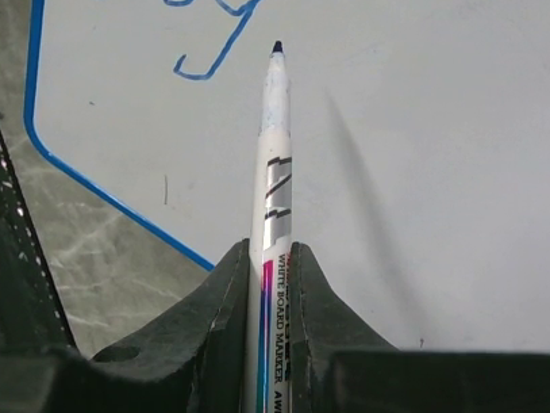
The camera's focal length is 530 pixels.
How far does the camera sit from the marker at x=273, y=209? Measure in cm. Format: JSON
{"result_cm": 12.9}

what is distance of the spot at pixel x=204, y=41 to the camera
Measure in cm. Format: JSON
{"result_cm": 21.1}

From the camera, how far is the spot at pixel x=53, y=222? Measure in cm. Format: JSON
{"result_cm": 39.4}

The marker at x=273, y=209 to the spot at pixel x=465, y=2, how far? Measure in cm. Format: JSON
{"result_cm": 9.8}

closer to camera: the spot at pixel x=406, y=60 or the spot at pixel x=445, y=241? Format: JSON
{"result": "spot at pixel x=406, y=60"}

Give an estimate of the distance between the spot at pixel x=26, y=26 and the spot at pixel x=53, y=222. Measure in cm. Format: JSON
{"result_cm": 15.2}

